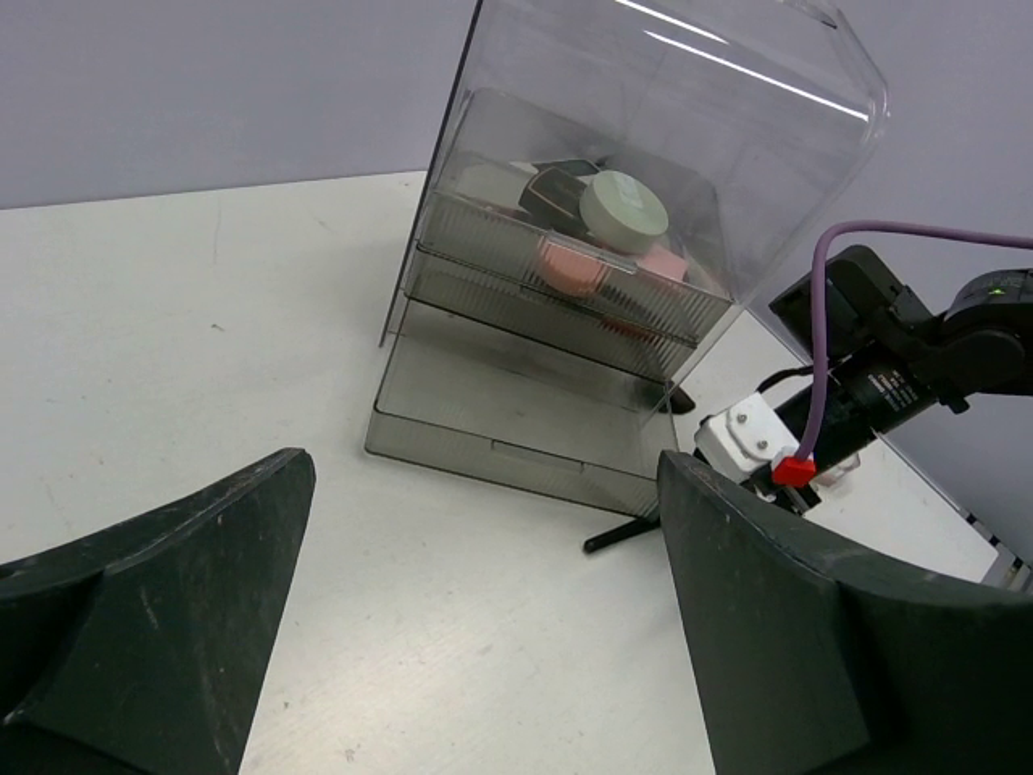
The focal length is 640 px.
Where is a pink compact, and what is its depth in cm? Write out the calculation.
Location: (568, 263)
Endpoints: (540, 260), (599, 283)
Size in the image = √((599 - 540)² + (283 - 260)²) = 63 px
True size ≈ 4.8 cm
Distance = focal length × true size / size in the image = 640 × 4.8 / 63 = 48.8 cm
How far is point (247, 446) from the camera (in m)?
0.449
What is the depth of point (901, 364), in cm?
38.2
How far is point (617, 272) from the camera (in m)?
0.471
